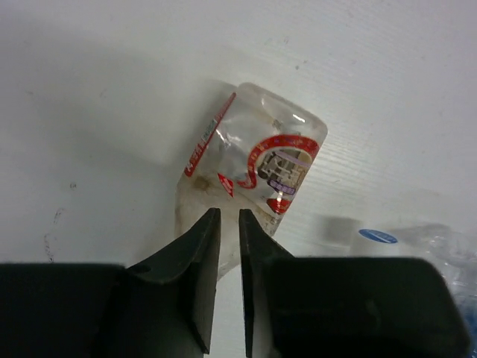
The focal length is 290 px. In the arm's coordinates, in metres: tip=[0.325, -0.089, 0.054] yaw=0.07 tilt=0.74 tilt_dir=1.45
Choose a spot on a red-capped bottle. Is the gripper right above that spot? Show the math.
Red-capped bottle: at (261, 160)
Spot straight below the gripper: (224, 206)
Gap right in the picture ≈ 0.020 m
Gap up in the picture ≈ 0.027 m
Picture right, in the arm's axes = (cos(yaw), sin(yaw)) = (cos(0.07), sin(0.07)) = (0.998, 0.070)
Picture up, in the arm's axes = (-sin(yaw), cos(yaw)) = (-0.070, 0.998)
Move = gap right * picture right + gap up * picture up = 0.020 * (0.998, 0.070) + 0.027 * (-0.070, 0.998) = (0.018, 0.028) m
Target = tip + move = (0.325, -0.089) + (0.018, 0.028) = (0.343, -0.061) m
Length of the move = sqrt(0.018^2 + 0.028^2) = 0.033 m
Lined up (within 0.02 m)? 0.033 >= 0.02, so no
